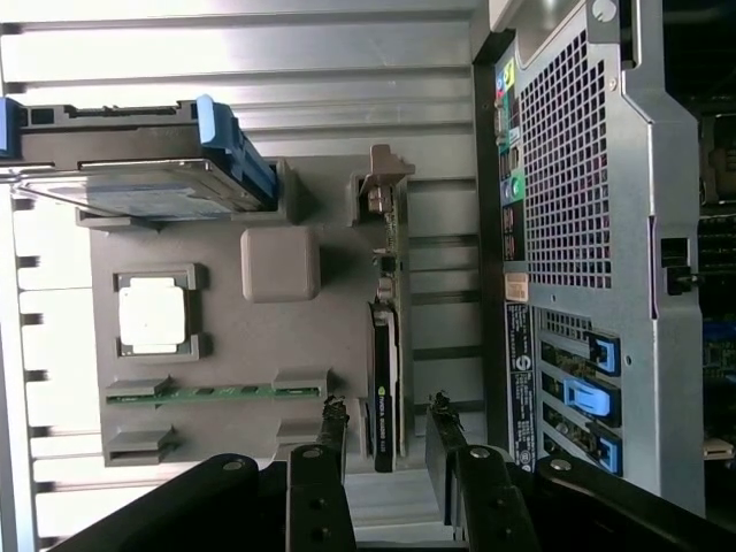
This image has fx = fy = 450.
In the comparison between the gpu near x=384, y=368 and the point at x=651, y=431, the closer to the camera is the point at x=651, y=431.
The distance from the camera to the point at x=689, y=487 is 15.7 centimeters.
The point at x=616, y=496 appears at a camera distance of 8.7 centimeters.
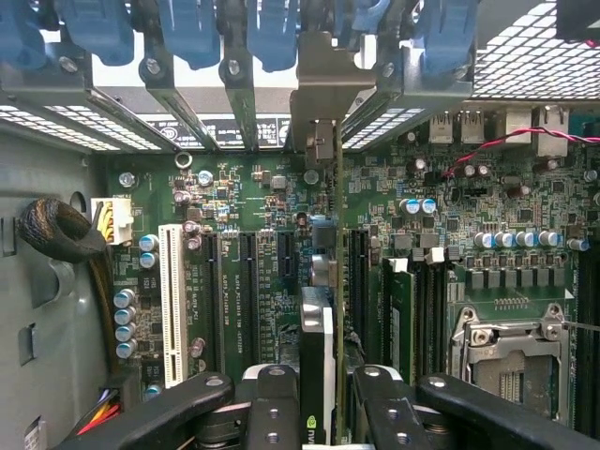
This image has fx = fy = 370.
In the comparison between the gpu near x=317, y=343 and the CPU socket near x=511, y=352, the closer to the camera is the gpu.
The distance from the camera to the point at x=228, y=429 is 9.1 centimeters.
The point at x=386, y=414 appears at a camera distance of 8.4 centimeters.
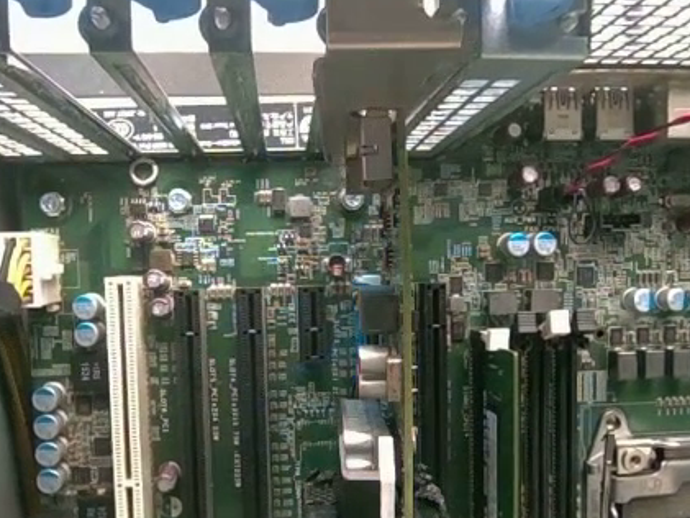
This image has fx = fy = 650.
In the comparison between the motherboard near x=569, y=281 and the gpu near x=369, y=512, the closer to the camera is the gpu.
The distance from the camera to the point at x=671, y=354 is 22.9 centimeters.
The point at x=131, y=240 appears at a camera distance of 21.2 centimeters.
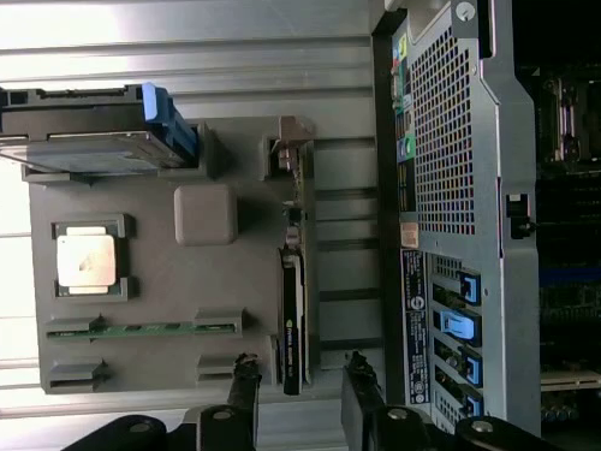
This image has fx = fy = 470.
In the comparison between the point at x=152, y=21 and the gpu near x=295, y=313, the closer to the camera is the gpu near x=295, y=313.
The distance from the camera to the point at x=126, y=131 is 21.1 centimeters.
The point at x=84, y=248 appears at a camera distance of 34.0 centimeters.
